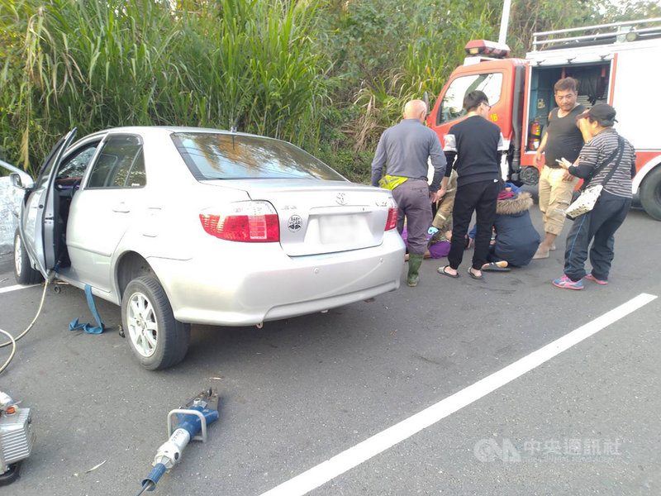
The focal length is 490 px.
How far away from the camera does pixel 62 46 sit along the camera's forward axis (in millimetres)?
5773

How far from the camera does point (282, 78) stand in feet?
21.7

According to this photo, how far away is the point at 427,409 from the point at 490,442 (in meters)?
0.39

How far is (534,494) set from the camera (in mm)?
2084

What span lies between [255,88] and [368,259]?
14.1 feet

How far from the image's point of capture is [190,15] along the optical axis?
276 inches

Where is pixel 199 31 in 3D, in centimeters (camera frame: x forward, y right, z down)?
(673, -179, -297)

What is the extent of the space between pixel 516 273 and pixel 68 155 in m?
4.46

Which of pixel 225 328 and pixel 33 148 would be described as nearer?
pixel 225 328

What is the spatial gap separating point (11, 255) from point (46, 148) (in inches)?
54.8

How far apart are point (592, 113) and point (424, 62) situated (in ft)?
22.8

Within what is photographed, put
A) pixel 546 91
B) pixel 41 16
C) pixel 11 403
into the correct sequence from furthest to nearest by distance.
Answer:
pixel 546 91 > pixel 41 16 > pixel 11 403

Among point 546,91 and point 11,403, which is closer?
point 11,403

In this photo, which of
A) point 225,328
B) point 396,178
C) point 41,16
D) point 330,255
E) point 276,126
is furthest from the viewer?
point 276,126

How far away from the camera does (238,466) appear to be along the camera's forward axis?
228 centimetres

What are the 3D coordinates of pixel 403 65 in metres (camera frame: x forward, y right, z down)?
(10.94, 1.63, -4.05)

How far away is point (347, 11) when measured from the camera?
1055cm

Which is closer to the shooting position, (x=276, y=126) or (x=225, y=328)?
(x=225, y=328)

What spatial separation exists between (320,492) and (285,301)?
1.03 m

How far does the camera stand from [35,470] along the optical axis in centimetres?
224

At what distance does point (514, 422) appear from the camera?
102 inches

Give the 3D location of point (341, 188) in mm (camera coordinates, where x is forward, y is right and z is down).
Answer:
(3158, 72, -385)

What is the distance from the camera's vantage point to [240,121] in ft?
22.9
